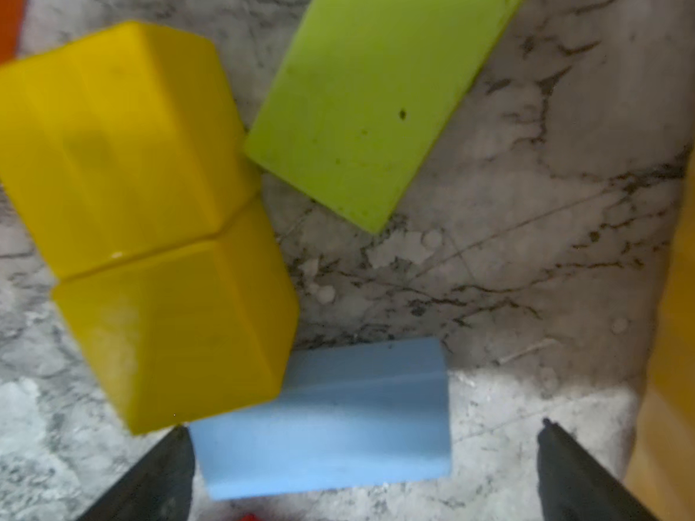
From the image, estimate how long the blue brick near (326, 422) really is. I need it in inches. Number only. 2.4
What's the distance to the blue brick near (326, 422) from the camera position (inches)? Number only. 3.6
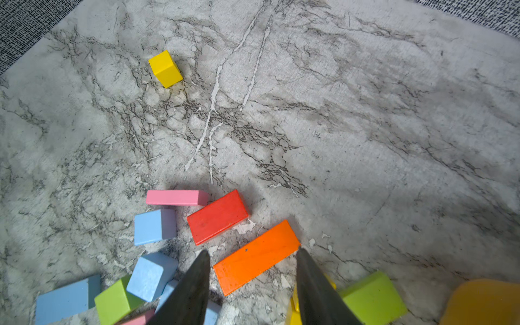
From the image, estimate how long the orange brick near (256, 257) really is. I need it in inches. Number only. 3.5
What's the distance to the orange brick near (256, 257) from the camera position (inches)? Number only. 7.3
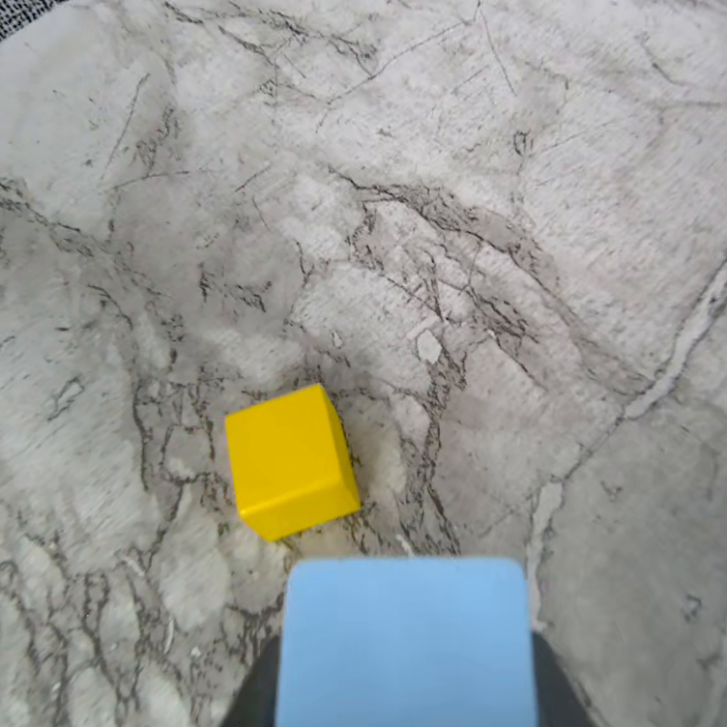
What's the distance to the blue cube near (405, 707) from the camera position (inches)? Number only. 2.9
